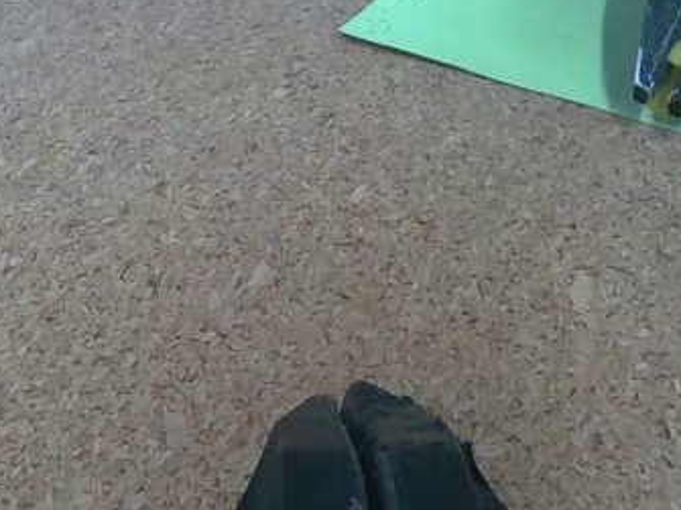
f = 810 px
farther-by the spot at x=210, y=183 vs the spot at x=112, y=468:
4.3 cm
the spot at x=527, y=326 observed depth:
12.0 cm
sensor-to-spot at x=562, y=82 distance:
16.6 cm
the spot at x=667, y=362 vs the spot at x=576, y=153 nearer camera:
the spot at x=667, y=362
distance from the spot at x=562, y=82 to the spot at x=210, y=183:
7.3 cm
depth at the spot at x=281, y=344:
11.9 cm
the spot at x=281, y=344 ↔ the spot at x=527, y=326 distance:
3.7 cm
